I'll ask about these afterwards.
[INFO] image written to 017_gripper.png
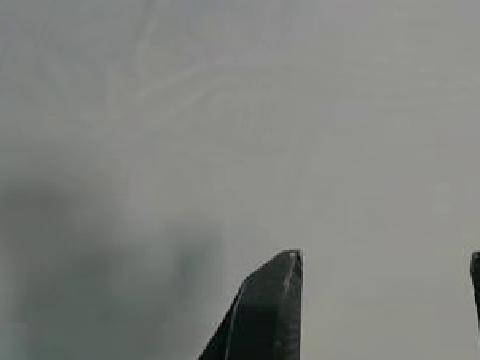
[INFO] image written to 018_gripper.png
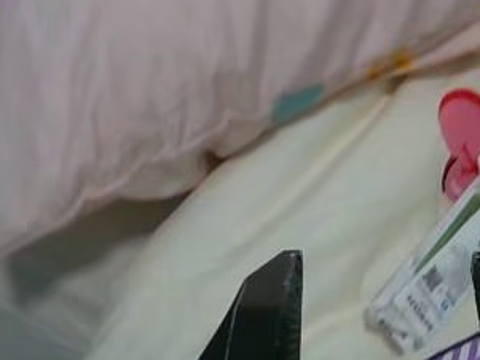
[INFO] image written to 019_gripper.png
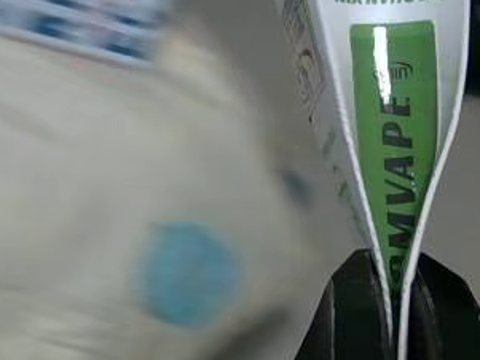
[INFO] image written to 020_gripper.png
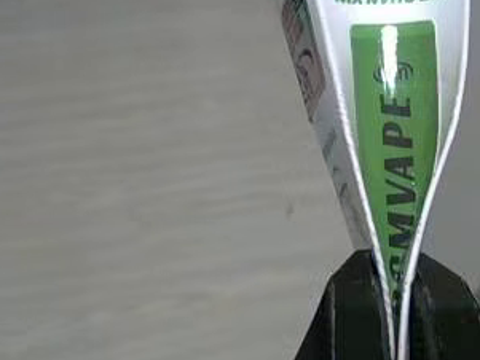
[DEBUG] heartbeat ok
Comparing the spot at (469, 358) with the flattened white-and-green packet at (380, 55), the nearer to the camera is the spot at (469, 358).
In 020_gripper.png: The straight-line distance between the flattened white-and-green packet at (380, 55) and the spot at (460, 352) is 6 centimetres.
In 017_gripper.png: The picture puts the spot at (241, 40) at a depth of 37 centimetres.
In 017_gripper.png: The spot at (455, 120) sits 33 centimetres from the camera.
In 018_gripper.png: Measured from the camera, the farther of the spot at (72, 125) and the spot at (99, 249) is the spot at (99, 249).
